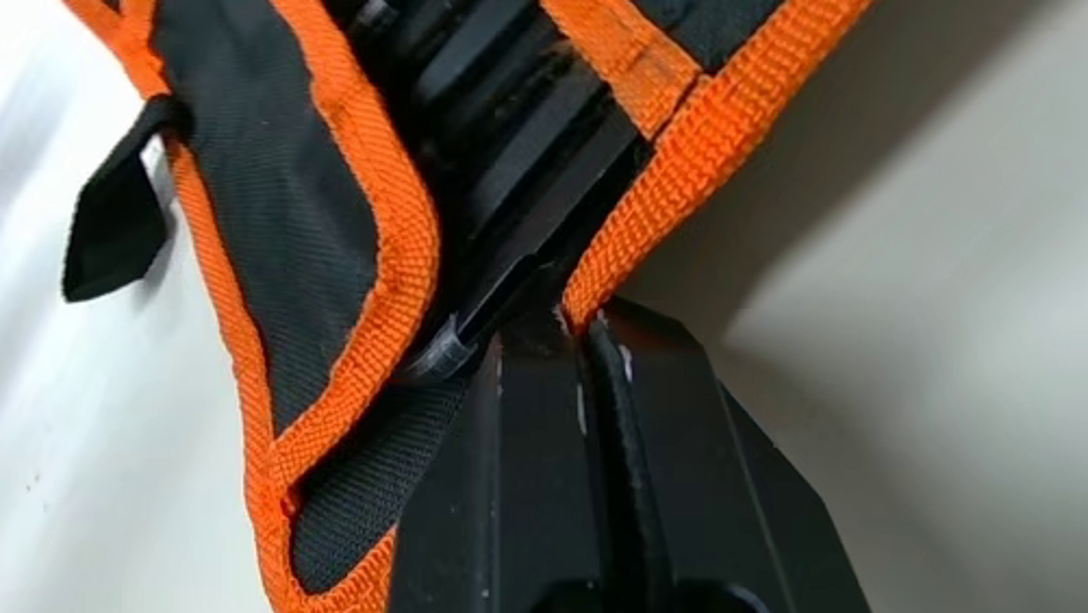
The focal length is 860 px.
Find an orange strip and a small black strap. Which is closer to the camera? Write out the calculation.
Orange strip: pixel (724, 120), depth ≈ 8.6 cm
Small black strap: pixel (116, 242), depth ≈ 19.6 cm
Depths: 8.6 < 19.6
Closer to the camera: orange strip
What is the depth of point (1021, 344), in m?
0.081
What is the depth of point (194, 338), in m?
0.184
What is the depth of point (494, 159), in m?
0.113
